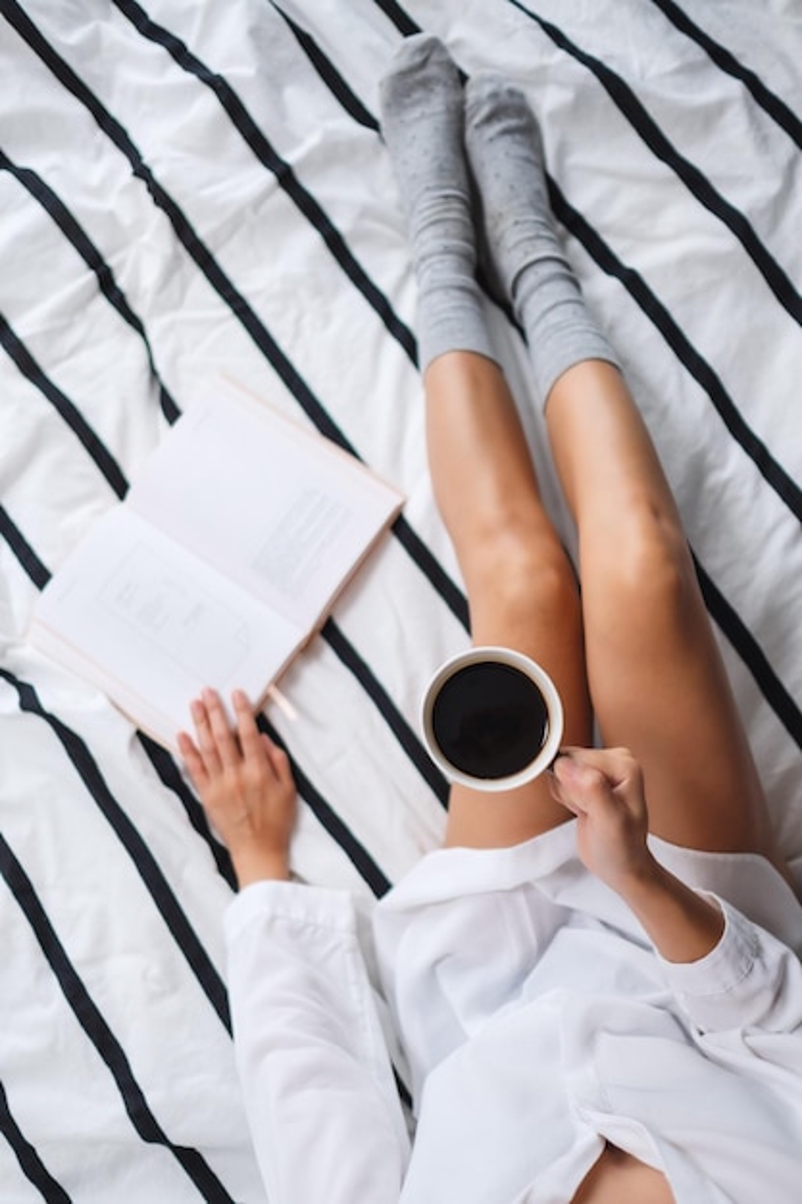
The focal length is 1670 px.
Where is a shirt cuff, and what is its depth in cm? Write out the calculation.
Position in the image: (291, 906)
Edges: (227, 908), (352, 906)
Size in the image = √((352 − 227)² + (908 − 906)²) = 125 px
Actual size ≈ 10.2 cm
Depth = focal length × actual size / size in the image = 1670 × 10.2 / 125 = 136.3 cm
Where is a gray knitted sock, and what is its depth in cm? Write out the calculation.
Position in the image: (435, 195)
Edges: (412, 37), (454, 349)
Size in the image = √((454 − 412)² + (349 − 37)²) = 315 px
Actual size ≈ 27.9 cm
Depth = focal length × actual size / size in the image = 1670 × 27.9 / 315 = 147.9 cm
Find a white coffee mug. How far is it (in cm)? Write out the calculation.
Position in the image: (491, 718)
Edges: (474, 649), (510, 789)
Size in the image = √((510 − 474)² + (789 − 649)²) = 145 px
Actual size ≈ 9.5 cm
Depth = focal length × actual size / size in the image = 1670 × 9.5 / 145 = 109.4 cm
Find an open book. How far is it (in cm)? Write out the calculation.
Position in the image: (212, 562)
Edges: (85, 677), (335, 447)
Size in the image = √((335 − 85)² + (677 − 447)²) = 340 px
Actual size ≈ 29.5 cm
Depth = focal length × actual size / size in the image = 1670 × 29.5 / 340 = 144.9 cm
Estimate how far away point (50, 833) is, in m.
1.39
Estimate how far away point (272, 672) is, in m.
1.42
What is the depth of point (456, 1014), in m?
1.30
